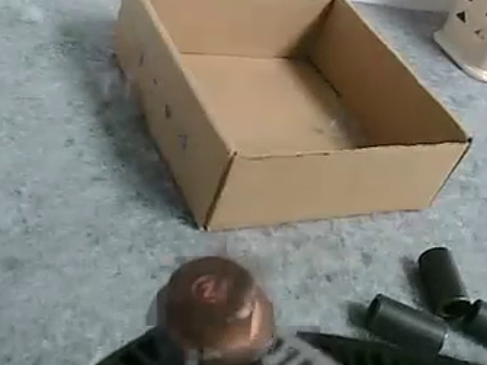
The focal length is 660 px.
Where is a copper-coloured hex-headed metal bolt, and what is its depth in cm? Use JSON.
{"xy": [212, 309], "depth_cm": 10.3}
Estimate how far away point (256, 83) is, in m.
0.42
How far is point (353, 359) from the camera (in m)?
0.13
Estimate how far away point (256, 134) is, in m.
0.38
